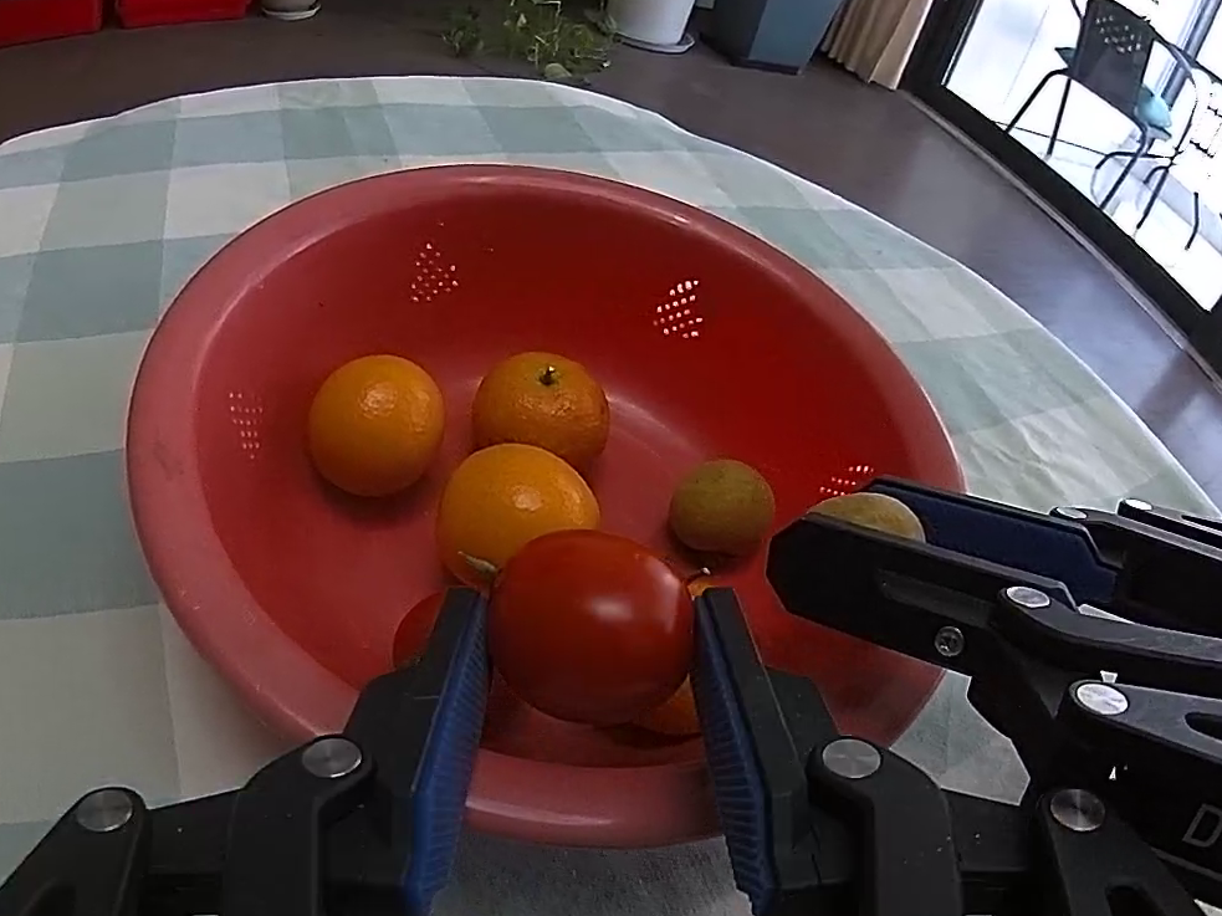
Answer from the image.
If the red perforated bowl at (204, 492) were pushed directly toward the centre of the photo, which way would it move in the image, right or left?
[1] left
[2] right
Answer: [2] right
A rangefinder aimed at the small green-brown fruit at (722, 507) accidentally measured the large red tomato at (592, 625) instead. Is the resulting reading for the small green-brown fruit at (722, 507) too low or too high?
[1] too low
[2] too high
Answer: [1] too low
If the camera's near clipping plane were pushed steadily outward, which of the large red tomato at (592, 625) or the small green-brown fruit at (722, 507) would get clipped first?
[1] the large red tomato
[2] the small green-brown fruit
Answer: [1] the large red tomato
